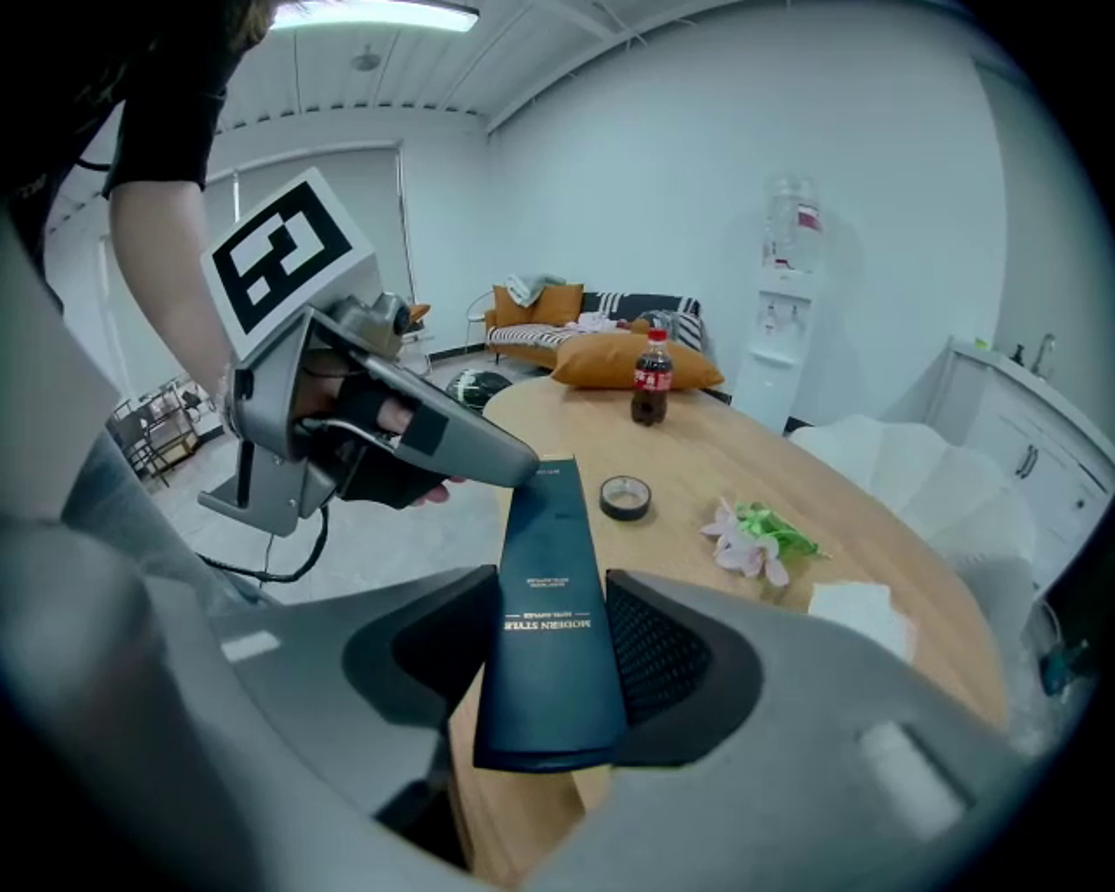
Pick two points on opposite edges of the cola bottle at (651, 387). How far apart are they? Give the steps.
Real size ~ 15.0 cm
Edge pixels: (648, 424), (658, 330)
Size in pixels = sqrt((658 - 648)**2 + (424 - 330)**2) = 95 px
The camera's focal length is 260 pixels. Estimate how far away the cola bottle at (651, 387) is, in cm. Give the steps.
Depth = focal length * real size / size in pixels = 260 * 15.0 / 95 = 41.1 cm
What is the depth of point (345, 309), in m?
0.09
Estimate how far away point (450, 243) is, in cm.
235.6
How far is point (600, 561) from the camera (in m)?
0.23
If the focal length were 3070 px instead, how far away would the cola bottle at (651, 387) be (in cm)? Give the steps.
Depth = focal length * real size / size in pixels = 3070 * 15.0 / 95 = 484.7 cm
